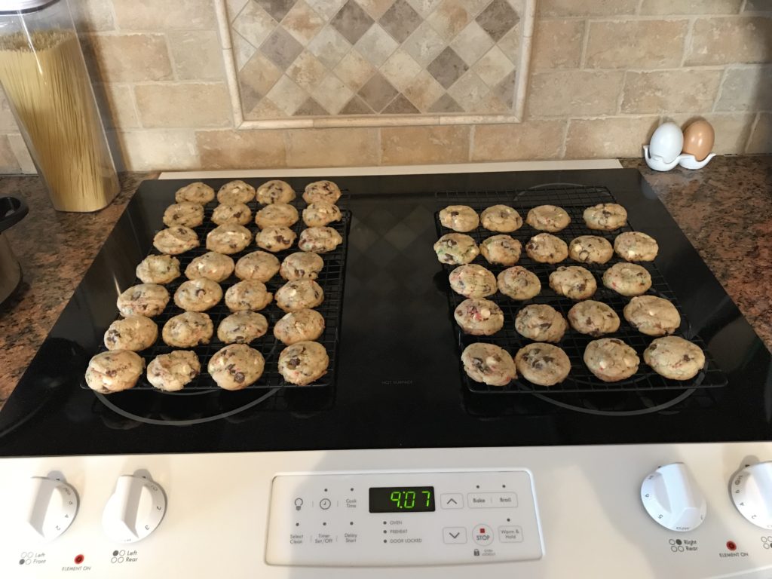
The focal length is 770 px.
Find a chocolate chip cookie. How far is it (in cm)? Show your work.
Position in the image: (675, 357)
Edges: (643, 351), (704, 363)
Size in the image = sqrt((704 - 643)^2 + (363 - 351)^2) = 62 px
Real size ≈ 6.3 cm
Depth = focal length * real size / size in the image = 770 * 6.3 / 62 = 78.2 cm
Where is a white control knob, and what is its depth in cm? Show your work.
Position in the image: (133, 509)
Edges: (114, 540), (151, 479)
Size in the image = sqrt((151 - 114)^2 + (540 - 479)^2) = 71 px
Real size ≈ 6.2 cm
Depth = focal length * real size / size in the image = 770 * 6.2 / 71 = 67.2 cm
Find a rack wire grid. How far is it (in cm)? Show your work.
Position in the image: (562, 302)
Edges: (442, 191), (687, 388)
Size in the image = sqrt((687 - 442)^2 + (388 - 191)^2) = 314 px
Real size ≈ 36.3 cm
Depth = focal length * real size / size in the image = 770 * 36.3 / 314 = 89.0 cm
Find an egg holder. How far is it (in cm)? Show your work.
Position in the image: (676, 161)
Edges: (644, 160), (709, 161)
Size in the image = sqrt((709 - 644)^2 + (161 - 160)^2) = 65 px
Real size ≈ 9.7 cm
Depth = focal length * real size / size in the image = 770 * 9.7 / 65 = 114.9 cm
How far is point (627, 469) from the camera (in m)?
0.713
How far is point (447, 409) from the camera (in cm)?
77.1
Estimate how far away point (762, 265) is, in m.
0.944
